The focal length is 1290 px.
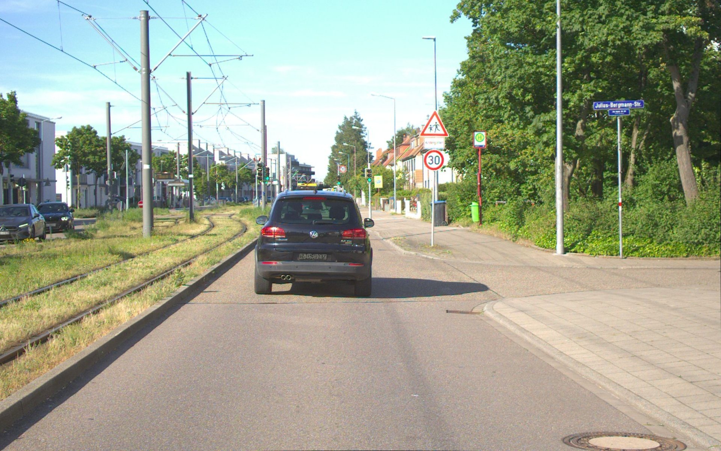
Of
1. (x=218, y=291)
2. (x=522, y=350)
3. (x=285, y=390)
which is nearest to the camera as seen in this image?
(x=285, y=390)

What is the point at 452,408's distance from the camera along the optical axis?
9.74 metres

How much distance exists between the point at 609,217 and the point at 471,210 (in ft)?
66.2

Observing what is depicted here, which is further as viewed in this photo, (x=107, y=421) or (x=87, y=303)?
(x=87, y=303)

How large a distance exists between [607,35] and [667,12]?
1.44 m

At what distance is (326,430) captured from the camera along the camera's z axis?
8.73 m

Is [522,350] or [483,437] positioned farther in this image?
[522,350]

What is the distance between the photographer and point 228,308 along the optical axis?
58.5 ft

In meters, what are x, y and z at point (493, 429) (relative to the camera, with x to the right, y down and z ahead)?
(0.93, 1.42, 8.84)

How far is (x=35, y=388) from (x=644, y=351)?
19.8 feet

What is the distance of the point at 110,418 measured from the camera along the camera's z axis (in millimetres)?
8918

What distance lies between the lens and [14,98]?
6451 centimetres

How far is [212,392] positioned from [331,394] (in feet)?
3.10

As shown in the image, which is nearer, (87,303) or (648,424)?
(648,424)

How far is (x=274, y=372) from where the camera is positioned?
11508mm

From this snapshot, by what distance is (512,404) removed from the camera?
997cm

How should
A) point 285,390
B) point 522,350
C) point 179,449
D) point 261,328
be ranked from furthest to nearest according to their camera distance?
point 261,328, point 522,350, point 285,390, point 179,449

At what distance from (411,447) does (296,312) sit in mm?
9422

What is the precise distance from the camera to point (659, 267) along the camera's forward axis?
28.7 meters

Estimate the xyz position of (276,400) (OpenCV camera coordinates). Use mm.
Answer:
(-632, 1374, 9937)

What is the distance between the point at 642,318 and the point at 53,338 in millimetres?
7045

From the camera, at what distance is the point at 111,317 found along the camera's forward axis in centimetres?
1551

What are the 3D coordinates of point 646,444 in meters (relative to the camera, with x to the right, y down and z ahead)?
(1.90, 1.46, 8.47)
